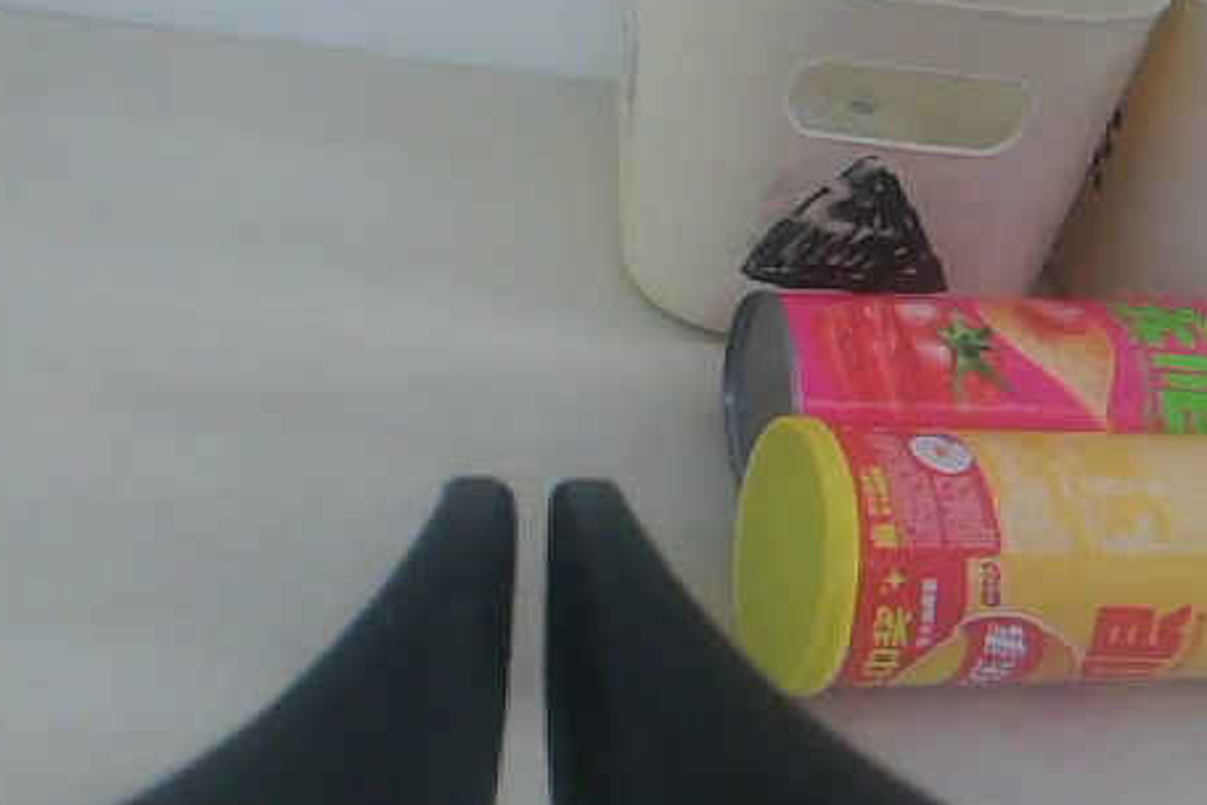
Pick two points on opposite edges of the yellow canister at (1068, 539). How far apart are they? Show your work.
Real size ≈ 6.0 cm
Edge pixels: (1068, 435), (1068, 679)
Size in the image = 679 - 435 = 244 px
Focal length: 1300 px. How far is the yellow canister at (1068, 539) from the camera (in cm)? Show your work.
Depth = focal length × real size / size in the image = 1300 × 6.0 / 244 = 32.0 cm
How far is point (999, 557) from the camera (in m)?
0.310
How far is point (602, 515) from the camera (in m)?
0.108
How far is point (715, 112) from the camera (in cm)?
42.9
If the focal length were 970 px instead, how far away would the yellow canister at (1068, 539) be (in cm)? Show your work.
Depth = focal length × real size / size in the image = 970 × 6.0 / 244 = 23.9 cm
